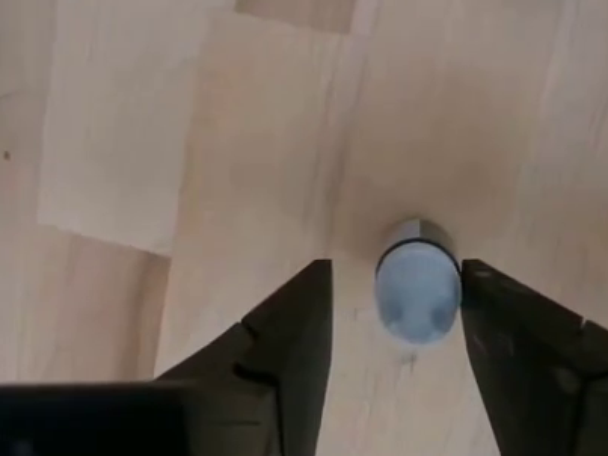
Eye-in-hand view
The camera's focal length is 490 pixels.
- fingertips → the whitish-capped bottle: 14 mm
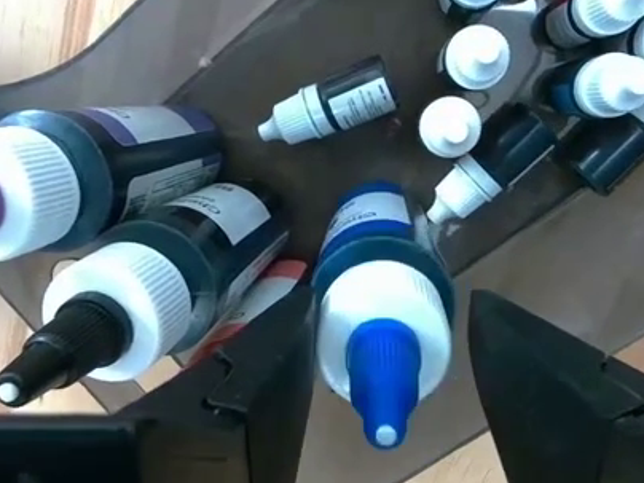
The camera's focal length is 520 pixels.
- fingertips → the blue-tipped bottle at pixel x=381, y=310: 15 mm
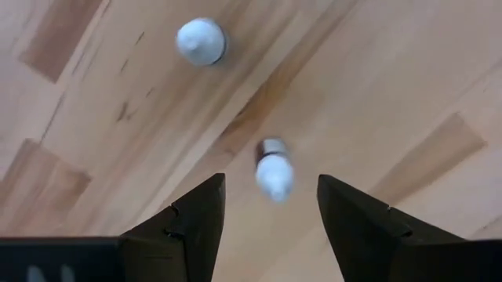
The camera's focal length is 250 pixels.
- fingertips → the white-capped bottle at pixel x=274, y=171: 12 mm
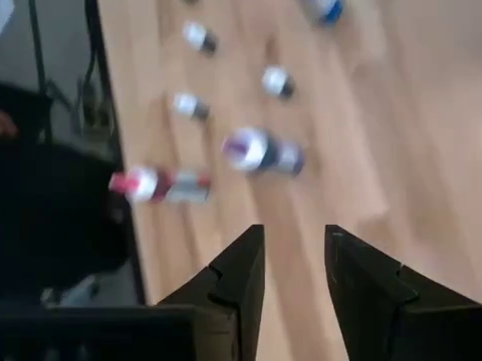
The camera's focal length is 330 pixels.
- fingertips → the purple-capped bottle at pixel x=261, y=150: 147 mm
